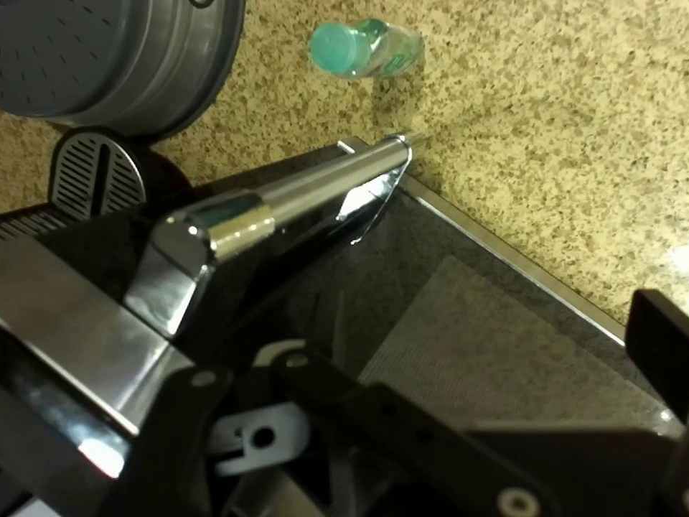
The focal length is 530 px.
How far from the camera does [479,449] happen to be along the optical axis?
0.078 m

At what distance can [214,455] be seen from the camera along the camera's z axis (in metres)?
0.101

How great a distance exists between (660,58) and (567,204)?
0.331 ft

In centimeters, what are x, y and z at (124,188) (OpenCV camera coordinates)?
(-16.6, -5.3, 41.6)

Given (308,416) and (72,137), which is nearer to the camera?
(308,416)

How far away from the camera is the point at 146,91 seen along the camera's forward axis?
389 mm

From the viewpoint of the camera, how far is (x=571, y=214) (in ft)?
1.125

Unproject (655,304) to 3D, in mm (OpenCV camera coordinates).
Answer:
(86, 13, 139)

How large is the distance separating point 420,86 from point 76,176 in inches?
10.85

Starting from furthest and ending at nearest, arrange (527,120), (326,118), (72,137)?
(72,137) > (326,118) > (527,120)

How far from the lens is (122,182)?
0.415 metres

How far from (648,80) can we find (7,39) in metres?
0.418

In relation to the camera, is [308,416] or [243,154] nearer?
[308,416]

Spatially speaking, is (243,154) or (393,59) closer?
(393,59)

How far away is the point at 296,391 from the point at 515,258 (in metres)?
0.283

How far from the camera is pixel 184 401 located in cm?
10.2

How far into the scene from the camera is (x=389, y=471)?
0.082 metres

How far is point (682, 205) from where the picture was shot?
1.031 ft

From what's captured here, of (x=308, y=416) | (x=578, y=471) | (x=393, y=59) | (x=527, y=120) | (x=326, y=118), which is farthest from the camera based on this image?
(x=326, y=118)

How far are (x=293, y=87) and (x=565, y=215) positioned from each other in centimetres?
21.6

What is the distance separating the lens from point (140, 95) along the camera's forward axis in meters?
0.391

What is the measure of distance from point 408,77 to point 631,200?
169mm

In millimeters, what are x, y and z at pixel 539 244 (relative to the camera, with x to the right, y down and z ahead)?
(136, -10, 358)
